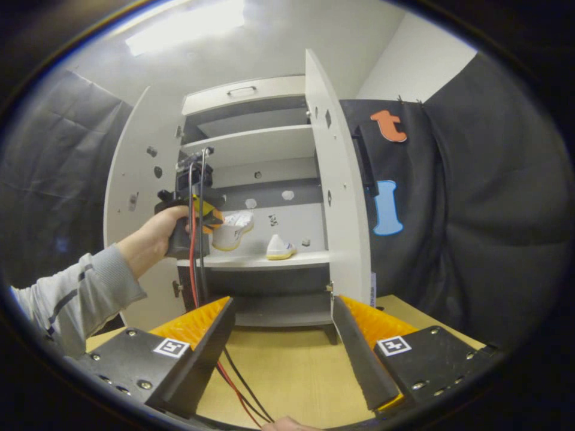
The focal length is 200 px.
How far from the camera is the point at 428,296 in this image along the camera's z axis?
0.840m

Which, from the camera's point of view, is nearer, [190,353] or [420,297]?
[190,353]

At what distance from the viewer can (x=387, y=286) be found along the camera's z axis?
876 mm

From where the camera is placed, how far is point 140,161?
38.3 centimetres

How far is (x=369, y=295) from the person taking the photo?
0.218 meters

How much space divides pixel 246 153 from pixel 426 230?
3.262ft

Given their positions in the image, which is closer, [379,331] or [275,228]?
[379,331]

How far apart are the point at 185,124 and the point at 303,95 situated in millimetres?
467

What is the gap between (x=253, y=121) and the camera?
2.392ft

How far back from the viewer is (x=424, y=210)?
844mm

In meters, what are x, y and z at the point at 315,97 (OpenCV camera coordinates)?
(0.072, -0.337, 0.396)

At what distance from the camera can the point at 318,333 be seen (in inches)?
21.38

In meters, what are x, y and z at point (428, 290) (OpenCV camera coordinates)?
(0.856, 0.501, 0.843)

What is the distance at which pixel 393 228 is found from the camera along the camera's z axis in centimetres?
87.9

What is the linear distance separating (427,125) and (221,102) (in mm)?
1207

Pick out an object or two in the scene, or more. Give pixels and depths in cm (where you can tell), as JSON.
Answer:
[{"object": "shelf", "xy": [312, 259], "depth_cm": 49.3}, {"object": "wooden table", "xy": [288, 365], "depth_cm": 36.4}, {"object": "shoe", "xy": [232, 230]}]

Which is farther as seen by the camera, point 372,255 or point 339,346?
point 372,255

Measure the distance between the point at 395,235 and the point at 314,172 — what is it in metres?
0.554
